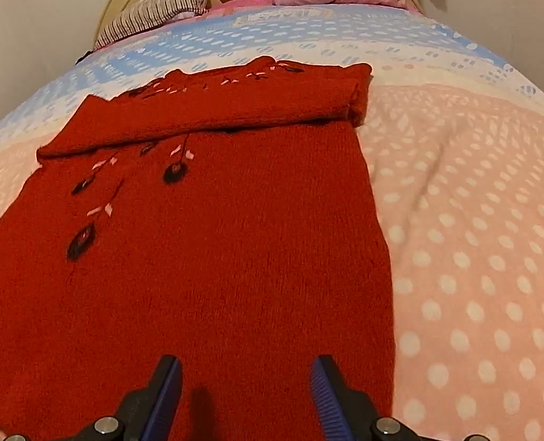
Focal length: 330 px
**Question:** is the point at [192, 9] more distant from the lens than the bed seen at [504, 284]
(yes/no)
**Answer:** yes

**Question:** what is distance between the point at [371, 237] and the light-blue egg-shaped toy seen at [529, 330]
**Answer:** not in this picture

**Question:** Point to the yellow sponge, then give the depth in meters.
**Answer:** not in this picture

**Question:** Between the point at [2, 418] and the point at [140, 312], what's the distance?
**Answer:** 0.118 meters

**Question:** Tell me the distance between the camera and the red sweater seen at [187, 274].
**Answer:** 0.170 meters

